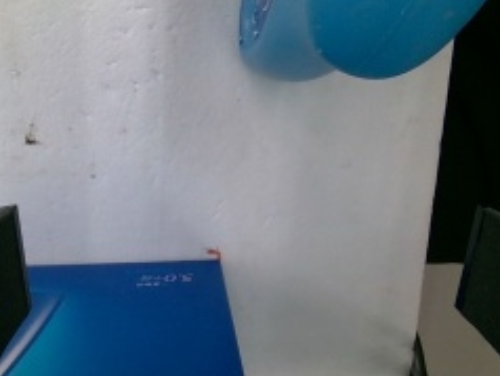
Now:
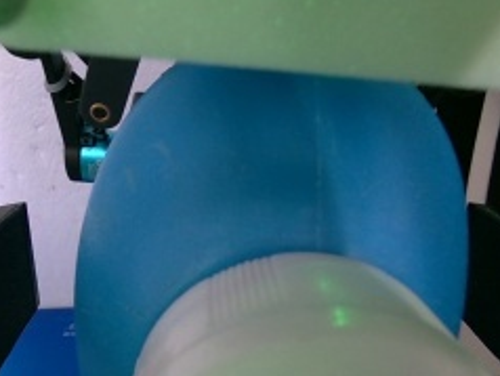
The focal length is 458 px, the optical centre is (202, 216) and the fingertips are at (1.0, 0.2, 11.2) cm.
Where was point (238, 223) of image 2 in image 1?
out of view
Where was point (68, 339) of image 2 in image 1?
[143, 288]
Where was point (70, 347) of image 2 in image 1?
[148, 295]
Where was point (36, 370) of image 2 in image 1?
[107, 315]
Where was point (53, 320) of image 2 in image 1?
[121, 274]
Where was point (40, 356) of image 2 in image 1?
[115, 303]
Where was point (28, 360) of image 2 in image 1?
[95, 306]
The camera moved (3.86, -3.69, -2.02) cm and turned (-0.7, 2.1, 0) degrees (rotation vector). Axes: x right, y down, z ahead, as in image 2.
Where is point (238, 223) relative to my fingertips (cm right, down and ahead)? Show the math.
Same point in image 1: out of view, so can't triangulate
Depth ≈ 6.3 cm
Right of the camera = (x − centre x) × depth / focal length = (238 − 202) × 6.3 / 458 = 0.5 cm
Down from the camera = (y − centre y) × depth / focal length = (223 − 216) × 6.3 / 458 = 0.1 cm
Offset = (right, down, depth) − fingertips = (0.5, 0.1, 6.3) − (1.0, 0.2, 11.2) = (-0.5, -0.1, -4.9) cm
Between the fingers? maybe
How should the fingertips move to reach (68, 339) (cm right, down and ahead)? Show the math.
Same point in image 1: (143, 288)
Lens distortion: small
Without the rotation = (143, 288) rotated by (0.7, -2.1, 0) degrees = (126, 283)
Shift in x = 126 − 68 = 58 px
Pixels from centre = 126 − 202 = -76 px
Depth = (focal length × move right − pixels from centre × move ahead) / shift = (458 × 3.86 − (-76) × (-2.02)) / 58 = (1767.88 − 153.52) / 58 = 1614.36 / 58 = 27.8 cm
Right of the camera = (x − centre x) × depth / focal length = (68 − 202) × 27.8 / 458 = -8.1 cm
Down from the camera = (y − centre y) × depth / focal length = (339 − 216) × 27.8 / 458 = 7.5 cm
Offset = (right, down, depth) − fingertips = (-8.1, 7.5, 27.8) − (1.0, 0.2, 11.2) = (-9.1, 7.3, 16.6) cm
Between the fingers? no
